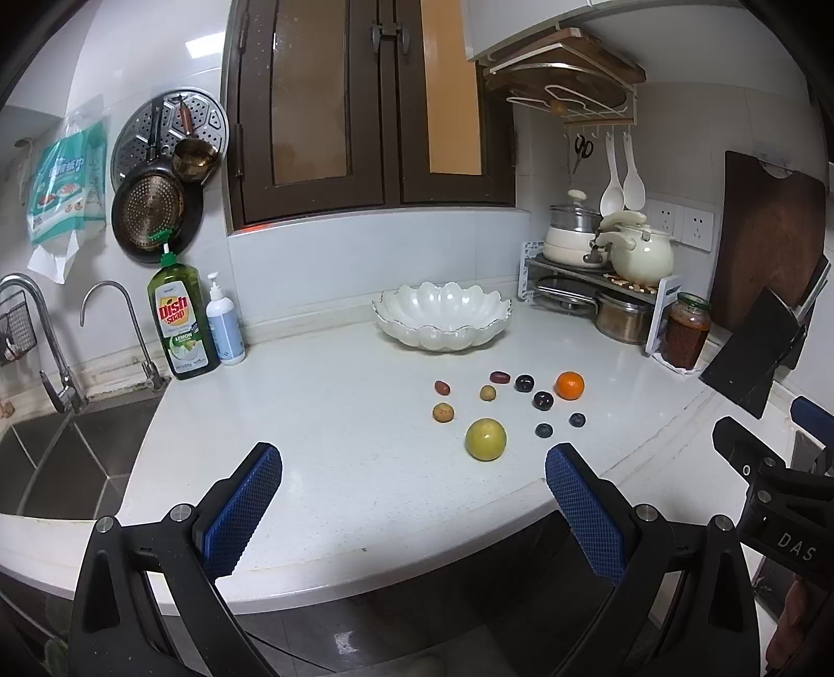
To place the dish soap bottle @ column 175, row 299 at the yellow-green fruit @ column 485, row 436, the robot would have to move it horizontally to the right in the image.
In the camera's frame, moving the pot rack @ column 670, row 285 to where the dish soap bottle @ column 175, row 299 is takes 94.6 centimetres to the left, 3.7 centimetres down and 1.5 centimetres back.
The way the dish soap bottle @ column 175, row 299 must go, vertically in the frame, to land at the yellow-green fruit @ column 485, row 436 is down.
